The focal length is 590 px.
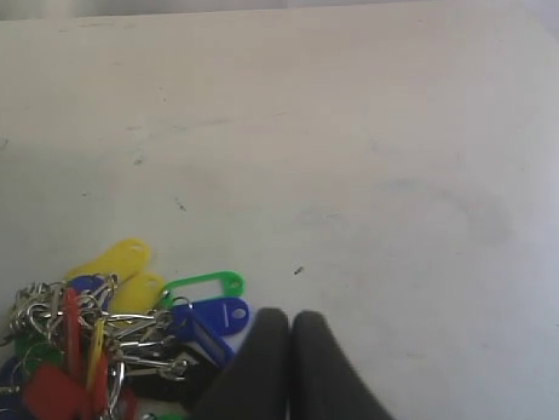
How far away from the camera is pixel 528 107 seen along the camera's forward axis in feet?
1.598

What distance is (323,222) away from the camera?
38.6 centimetres

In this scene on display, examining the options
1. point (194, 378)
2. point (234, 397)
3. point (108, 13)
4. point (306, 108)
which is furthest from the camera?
point (108, 13)

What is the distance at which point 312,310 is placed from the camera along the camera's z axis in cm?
32.8

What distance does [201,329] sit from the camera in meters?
0.311

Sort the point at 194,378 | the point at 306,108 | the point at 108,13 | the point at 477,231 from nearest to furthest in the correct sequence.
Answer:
the point at 194,378 < the point at 477,231 < the point at 306,108 < the point at 108,13

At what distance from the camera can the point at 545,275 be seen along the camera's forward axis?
0.338m

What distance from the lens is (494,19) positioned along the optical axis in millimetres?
639

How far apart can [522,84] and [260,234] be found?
0.291m

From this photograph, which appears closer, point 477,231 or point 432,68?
point 477,231

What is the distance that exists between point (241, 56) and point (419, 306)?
0.363m

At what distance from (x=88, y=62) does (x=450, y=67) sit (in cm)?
35.7

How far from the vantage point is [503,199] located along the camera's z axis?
394mm

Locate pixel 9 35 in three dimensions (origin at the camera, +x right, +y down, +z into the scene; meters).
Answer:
(-0.303, -0.196, 0.676)

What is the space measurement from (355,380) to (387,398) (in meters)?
0.205

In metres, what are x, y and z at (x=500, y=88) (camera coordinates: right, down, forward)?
(0.191, -0.105, 0.514)

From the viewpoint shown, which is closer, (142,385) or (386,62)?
(142,385)

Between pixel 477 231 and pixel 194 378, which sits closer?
pixel 194 378

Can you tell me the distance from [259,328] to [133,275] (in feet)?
0.871

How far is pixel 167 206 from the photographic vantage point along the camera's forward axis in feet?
1.349

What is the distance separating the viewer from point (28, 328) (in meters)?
0.308

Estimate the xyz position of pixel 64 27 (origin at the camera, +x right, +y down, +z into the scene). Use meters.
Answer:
(-0.246, -0.209, 0.687)

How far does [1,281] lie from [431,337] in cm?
25.1
